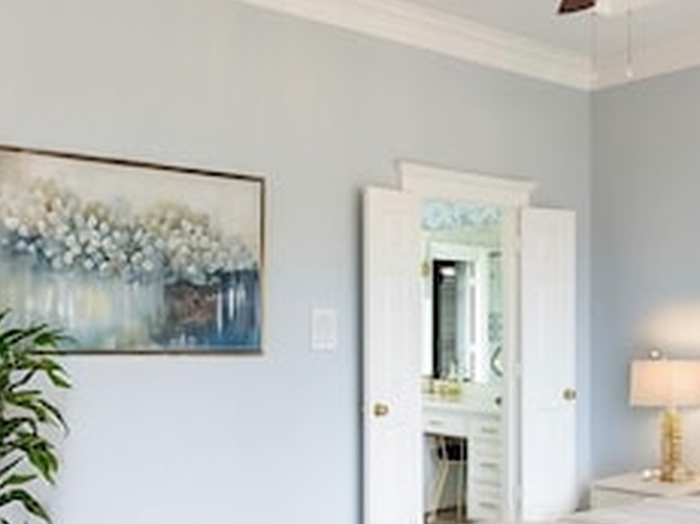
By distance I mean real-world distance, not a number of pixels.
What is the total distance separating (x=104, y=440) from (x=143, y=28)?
1.75 m

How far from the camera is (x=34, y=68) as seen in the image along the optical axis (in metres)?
4.00

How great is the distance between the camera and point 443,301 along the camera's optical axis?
303 inches

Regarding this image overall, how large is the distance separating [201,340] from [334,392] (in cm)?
80

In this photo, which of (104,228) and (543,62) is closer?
(104,228)

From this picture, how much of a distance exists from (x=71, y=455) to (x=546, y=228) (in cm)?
295

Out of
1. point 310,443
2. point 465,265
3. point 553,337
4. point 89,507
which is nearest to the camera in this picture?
point 89,507

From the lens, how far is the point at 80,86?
4.11 m

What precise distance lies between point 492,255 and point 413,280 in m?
2.71

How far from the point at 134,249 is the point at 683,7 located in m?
2.95

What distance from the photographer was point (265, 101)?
463 cm

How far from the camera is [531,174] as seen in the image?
223 inches

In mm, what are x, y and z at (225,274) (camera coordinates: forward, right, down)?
(4407, -550, 65)

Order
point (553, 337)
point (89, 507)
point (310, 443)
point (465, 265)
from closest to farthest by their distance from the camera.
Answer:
point (89, 507)
point (310, 443)
point (553, 337)
point (465, 265)

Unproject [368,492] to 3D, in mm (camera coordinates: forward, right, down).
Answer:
(4810, 96, 1168)

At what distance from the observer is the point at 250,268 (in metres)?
4.48

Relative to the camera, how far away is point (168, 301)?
4.24 m

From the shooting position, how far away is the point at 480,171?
5412 mm

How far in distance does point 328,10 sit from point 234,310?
5.09 ft

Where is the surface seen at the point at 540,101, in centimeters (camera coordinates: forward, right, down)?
(575, 113, -93)

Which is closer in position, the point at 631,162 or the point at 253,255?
the point at 253,255

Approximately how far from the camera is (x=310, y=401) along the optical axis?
469cm
